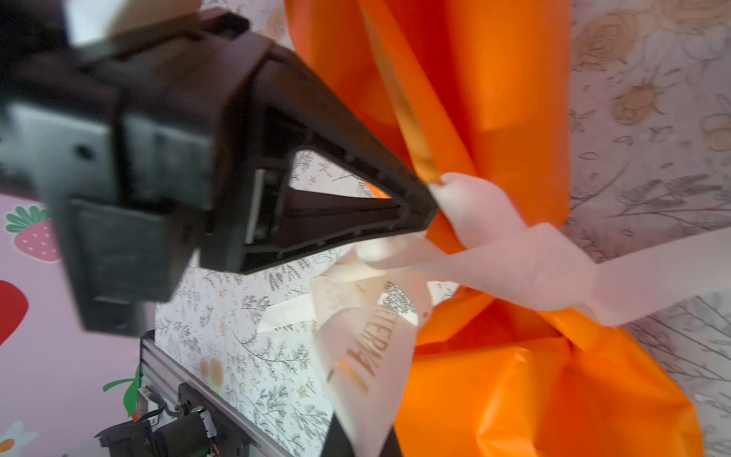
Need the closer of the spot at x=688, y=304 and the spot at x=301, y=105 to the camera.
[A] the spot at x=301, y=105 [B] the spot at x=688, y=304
[A]
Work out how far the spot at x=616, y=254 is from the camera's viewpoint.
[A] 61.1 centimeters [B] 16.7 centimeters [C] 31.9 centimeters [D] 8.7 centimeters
[B]
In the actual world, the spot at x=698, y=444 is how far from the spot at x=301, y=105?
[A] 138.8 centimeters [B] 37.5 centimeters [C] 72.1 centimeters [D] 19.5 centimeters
[D]
